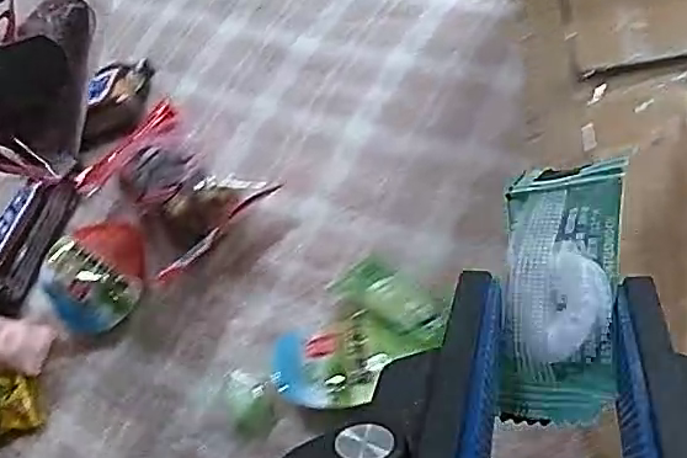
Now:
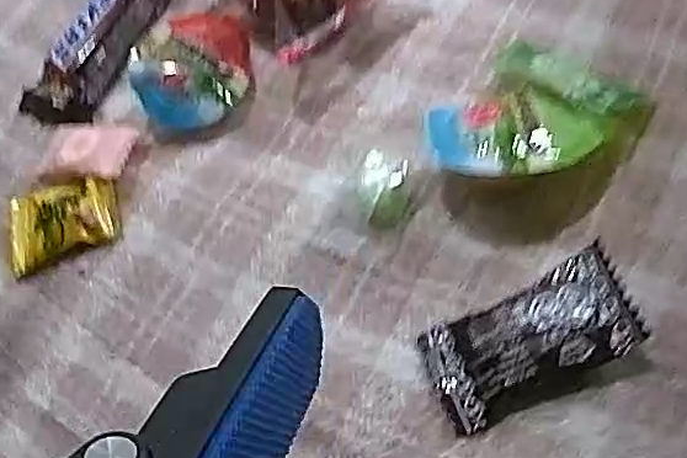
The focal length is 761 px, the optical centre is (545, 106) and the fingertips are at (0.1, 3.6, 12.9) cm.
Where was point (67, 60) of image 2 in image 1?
out of view
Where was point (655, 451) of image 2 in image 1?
out of view
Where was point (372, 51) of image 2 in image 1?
[245, 260]
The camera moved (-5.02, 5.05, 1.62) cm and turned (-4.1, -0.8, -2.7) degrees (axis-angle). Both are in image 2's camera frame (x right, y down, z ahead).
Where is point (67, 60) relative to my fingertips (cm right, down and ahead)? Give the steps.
In image 1: out of view, so can't triangulate
Depth by eye ≈ 23.7 cm
Right of the camera ≈ -17.4 cm
Down from the camera ≈ -1.6 cm
Offset = (right, down, depth) - fingertips = (-17.4, -1.6, 23.7) - (0.1, 3.6, 12.9) = (-17.5, -5.2, 10.8) cm
Between the fingers? no
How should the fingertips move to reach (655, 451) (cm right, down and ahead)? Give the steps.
In image 1: out of view, so can't triangulate
Depth by eye ≈ 15.7 cm
Right of the camera ≈ 2.5 cm
Down from the camera ≈ 7.8 cm
Offset = (right, down, depth) - fingertips = (2.5, 7.8, 15.7) - (0.1, 3.6, 12.9) = (2.4, 4.2, 2.8) cm
Between the fingers? no
